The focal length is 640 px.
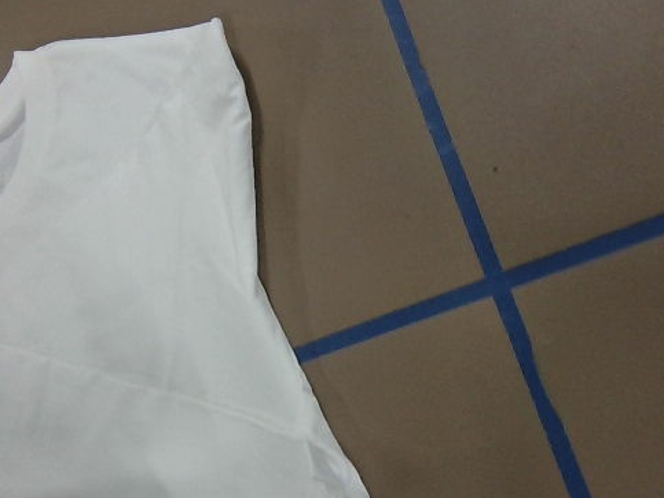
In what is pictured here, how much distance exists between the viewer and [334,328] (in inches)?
14.57

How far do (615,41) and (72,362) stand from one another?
394mm

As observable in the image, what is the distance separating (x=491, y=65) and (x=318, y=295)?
16.2cm

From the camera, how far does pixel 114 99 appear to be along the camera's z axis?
1.456 ft

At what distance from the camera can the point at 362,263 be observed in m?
0.364

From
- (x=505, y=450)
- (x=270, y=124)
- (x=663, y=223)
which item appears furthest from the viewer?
(x=270, y=124)

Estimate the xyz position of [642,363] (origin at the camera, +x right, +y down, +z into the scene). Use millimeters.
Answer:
(149, 55, 301)

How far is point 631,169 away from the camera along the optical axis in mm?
304

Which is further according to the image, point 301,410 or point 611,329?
point 301,410

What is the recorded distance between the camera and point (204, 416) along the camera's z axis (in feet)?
1.312

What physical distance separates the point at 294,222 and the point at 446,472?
164mm

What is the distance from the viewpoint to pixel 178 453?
1.340 ft

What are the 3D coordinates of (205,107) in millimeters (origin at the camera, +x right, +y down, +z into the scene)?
(-78, -87, 393)

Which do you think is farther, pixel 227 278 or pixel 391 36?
pixel 227 278

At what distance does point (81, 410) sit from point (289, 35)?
285 millimetres

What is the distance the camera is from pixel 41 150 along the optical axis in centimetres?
47.0

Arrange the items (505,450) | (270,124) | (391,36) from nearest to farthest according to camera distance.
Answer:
1. (505,450)
2. (391,36)
3. (270,124)

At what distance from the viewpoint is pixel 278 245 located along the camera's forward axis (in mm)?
387

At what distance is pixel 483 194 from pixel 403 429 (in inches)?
5.32

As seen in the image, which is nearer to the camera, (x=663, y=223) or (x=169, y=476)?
(x=663, y=223)

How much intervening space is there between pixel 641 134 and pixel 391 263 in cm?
14.5

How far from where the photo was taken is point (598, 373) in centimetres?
31.0

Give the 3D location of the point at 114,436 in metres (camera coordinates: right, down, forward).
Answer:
(-0.142, 0.123, 0.431)
